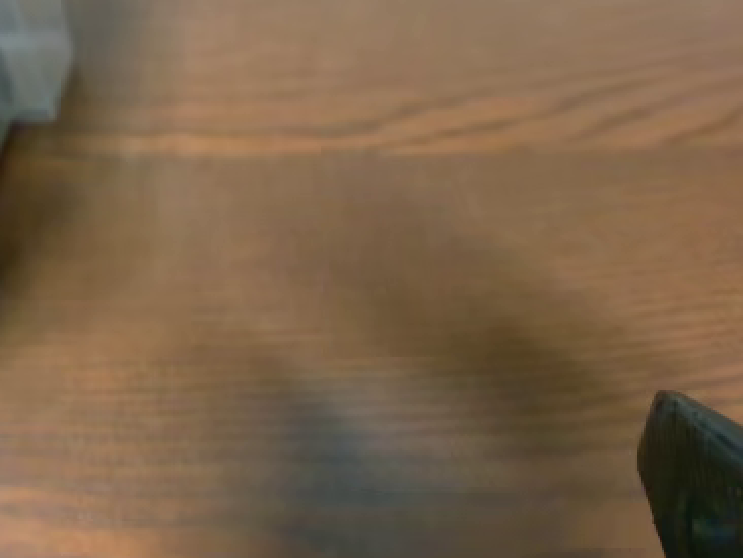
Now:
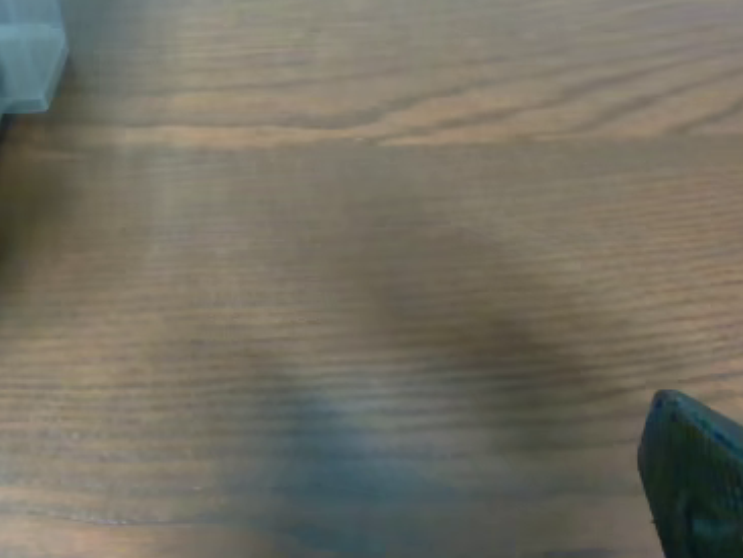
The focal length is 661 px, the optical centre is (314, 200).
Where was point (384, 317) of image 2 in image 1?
[385, 324]
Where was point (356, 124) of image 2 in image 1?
[357, 133]
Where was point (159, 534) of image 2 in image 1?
[164, 536]
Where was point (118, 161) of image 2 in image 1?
[124, 169]
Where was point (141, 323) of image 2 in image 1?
[146, 329]
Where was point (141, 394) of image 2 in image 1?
[146, 399]
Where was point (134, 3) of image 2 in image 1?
[139, 12]
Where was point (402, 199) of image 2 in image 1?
[403, 208]
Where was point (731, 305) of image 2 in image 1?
[725, 313]
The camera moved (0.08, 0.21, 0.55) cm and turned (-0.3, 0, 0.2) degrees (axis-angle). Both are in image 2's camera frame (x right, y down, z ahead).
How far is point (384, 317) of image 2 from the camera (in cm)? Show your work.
Match in image 1: (385, 324)
Lens distortion: small
Corrected for the turn = (385, 324) rotated by (0.3, 0, -0.2) degrees = (385, 320)
Disparity in y = 320 - 317 = 3 px, too small to triangulate
Depth ≈ 25.4 cm
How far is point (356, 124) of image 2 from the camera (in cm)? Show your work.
Match in image 1: (357, 133)
Lens distortion: small
Corrected for the turn = (357, 133) rotated by (0.3, 0, -0.2) degrees = (357, 129)
Disparity in y = 129 - 124 = 5 px, too small to triangulate
Depth ≈ 33.0 cm
